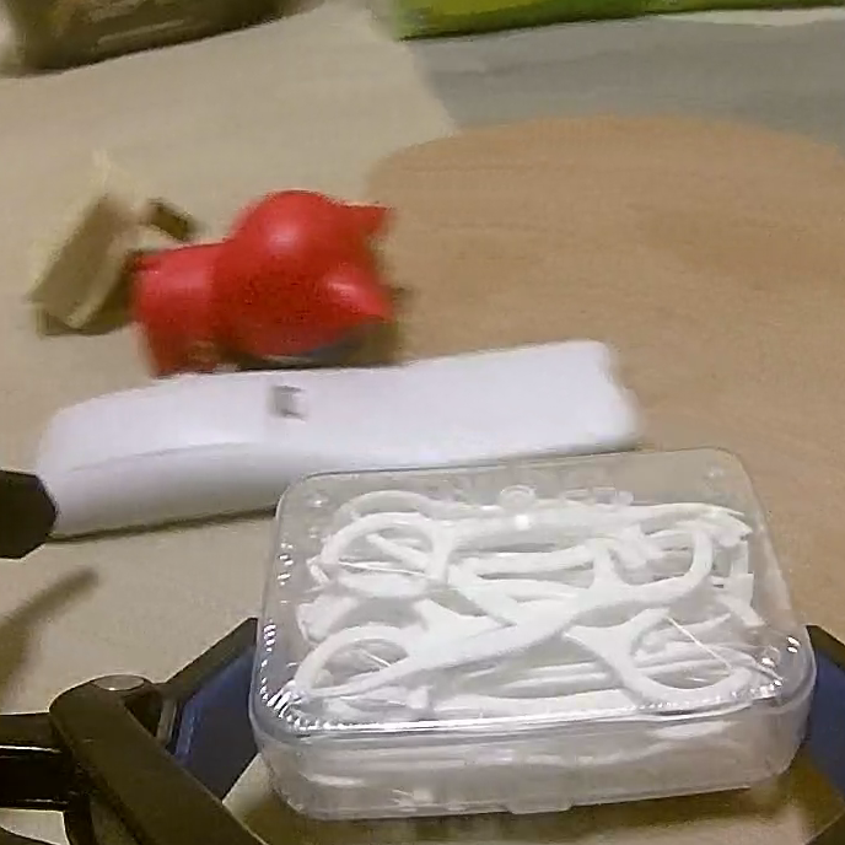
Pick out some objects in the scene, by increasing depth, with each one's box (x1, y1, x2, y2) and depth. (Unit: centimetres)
- white plastic remote: [37, 341, 639, 537]; 18.9 cm
- red toy figurine: [133, 190, 392, 376]; 21.0 cm
- beige plastic object: [27, 155, 195, 328]; 23.9 cm

